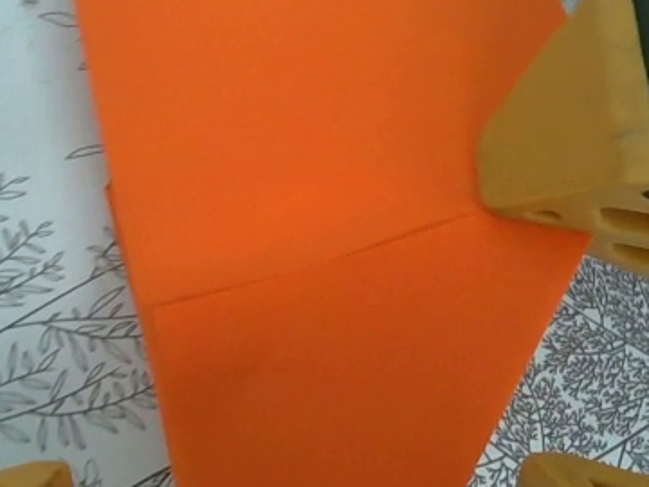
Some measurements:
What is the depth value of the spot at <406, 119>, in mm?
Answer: 138 mm
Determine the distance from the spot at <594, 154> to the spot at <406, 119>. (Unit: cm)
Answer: 4.4 cm
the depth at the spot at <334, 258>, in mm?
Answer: 134 mm
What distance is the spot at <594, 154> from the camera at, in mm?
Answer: 102 mm
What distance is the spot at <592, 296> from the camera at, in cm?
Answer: 18.7 cm
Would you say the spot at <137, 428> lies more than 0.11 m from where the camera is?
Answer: yes
